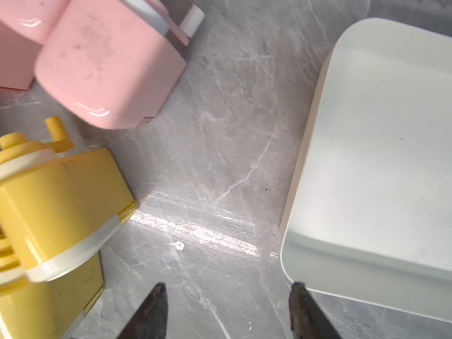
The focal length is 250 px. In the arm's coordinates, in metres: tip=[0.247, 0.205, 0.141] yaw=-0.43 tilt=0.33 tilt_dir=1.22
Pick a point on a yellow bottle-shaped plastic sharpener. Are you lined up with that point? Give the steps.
Yellow bottle-shaped plastic sharpener: pixel (60, 203)
Going straight down, the gripper lands at: (234, 195)
Gap right in the picture: about -0.106 m
Gap up in the picture: about 0.015 m (measured in the arm's xy plane; from this camera angle, the point appears below the landing spot)
Picture right, in the arm's axes = (cos(yaw), sin(yaw)) = (cos(-0.43), sin(-0.43)) = (0.909, -0.417)
Picture up, in the arm's axes = (-sin(yaw), cos(yaw)) = (0.417, 0.909)
Move = gap right * picture right + gap up * picture up = -0.106 * (0.909, -0.417) + 0.015 * (0.417, 0.909) = (-0.090, 0.058) m
Target = tip + move = (0.247, 0.205) + (-0.090, 0.058) = (0.157, 0.263) m
Distance to move = sqrt((-0.090)^2 + 0.058^2) = 0.107 m
Lined up (within 0.02 m)? 0.107 >= 0.02, so no
